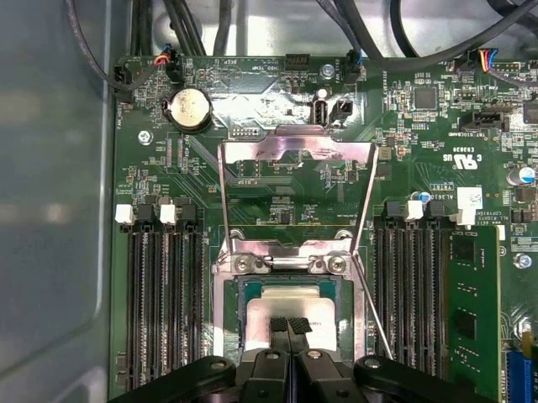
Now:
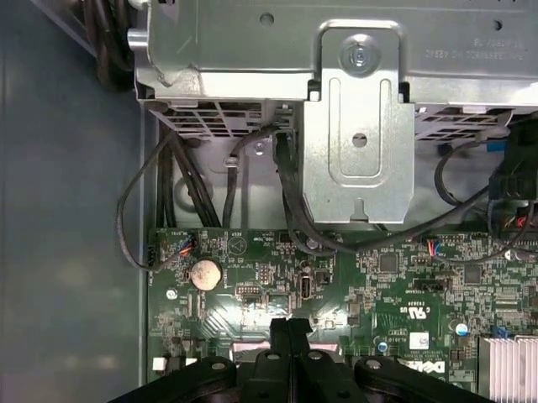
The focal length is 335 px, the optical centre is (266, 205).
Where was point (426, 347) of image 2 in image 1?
[479, 206]
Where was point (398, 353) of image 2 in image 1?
[444, 214]
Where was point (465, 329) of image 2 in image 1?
[531, 175]
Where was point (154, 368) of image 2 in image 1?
[117, 218]
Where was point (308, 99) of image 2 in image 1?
out of view
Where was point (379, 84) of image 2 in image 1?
out of view
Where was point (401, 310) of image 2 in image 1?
[444, 158]
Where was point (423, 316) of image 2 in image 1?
[473, 165]
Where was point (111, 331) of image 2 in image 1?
[51, 130]
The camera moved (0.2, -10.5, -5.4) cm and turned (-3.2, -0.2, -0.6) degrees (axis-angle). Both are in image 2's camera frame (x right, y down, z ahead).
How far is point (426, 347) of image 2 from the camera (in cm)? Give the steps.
Match in image 1: (479, 206)
Lens distortion: small
With the camera's turn undone = (479, 206) rotated by (3.2, 0.2, 0.6) degrees = (481, 190)
Shift in y = 190 - 347 = -157 px
Pixels from centre = 190 - 205 = -15 px
Depth = (focal length * move down - pixels from centre * move ahead) / shift = (335 * (-10.5) - (-15) * (-5.4)) / (-157) = (-3517.5 - 81) / (-157) = -3598.5 / (-157) = 22.9 cm
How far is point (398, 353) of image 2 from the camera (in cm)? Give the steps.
Match in image 1: (444, 214)
Lens distortion: small
With the camera's turn undone = (444, 214) rotated by (3.2, 0.2, 0.6) degrees = (445, 197)
Shift in y = 197 - 353 = -156 px
Pixels from centre = 197 - 205 = -8 px
Depth = (focal length * move down - pixels from centre * move ahead) / shift = (335 * (-10.5) - (-8) * (-5.4)) / (-156) = (-3517.5 - 43.2) / (-156) = -3560.7 / (-156) = 22.8 cm
